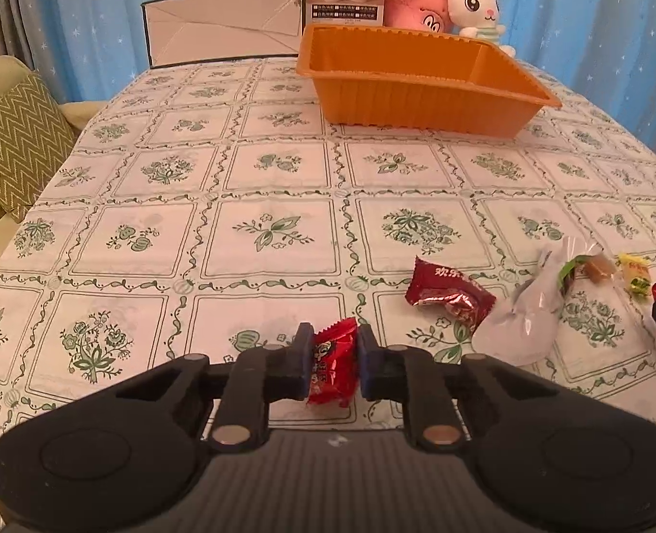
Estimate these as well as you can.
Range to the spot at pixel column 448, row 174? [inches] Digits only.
11.5
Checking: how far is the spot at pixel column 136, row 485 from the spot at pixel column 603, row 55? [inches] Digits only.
44.5
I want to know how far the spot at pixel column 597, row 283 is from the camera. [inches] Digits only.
8.2
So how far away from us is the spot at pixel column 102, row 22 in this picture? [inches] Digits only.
31.1
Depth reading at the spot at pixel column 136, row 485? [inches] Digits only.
1.8
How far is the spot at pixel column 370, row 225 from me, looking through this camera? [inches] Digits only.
9.7
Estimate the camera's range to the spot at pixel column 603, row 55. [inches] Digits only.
24.6
